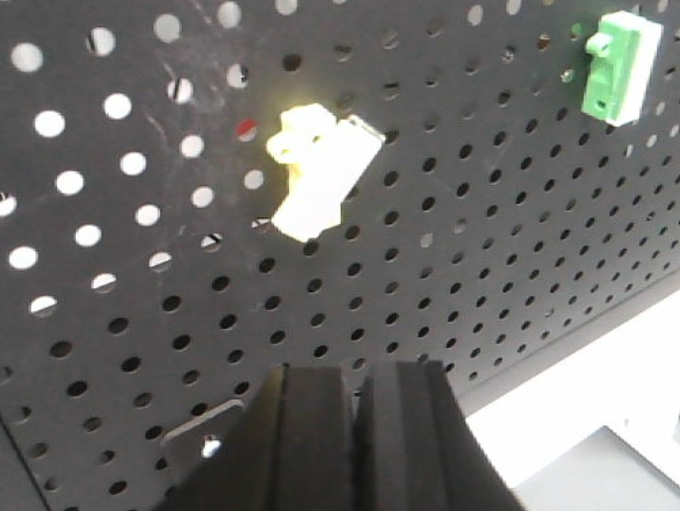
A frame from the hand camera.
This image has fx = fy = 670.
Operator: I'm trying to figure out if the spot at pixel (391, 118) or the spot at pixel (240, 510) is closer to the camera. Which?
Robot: the spot at pixel (240, 510)
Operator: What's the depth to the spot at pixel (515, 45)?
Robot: 8.8 inches
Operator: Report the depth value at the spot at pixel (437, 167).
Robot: 9.1 inches
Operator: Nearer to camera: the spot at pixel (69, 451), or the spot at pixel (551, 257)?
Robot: the spot at pixel (69, 451)
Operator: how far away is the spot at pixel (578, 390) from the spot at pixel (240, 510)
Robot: 12.1 inches
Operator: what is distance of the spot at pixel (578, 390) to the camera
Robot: 13.6 inches
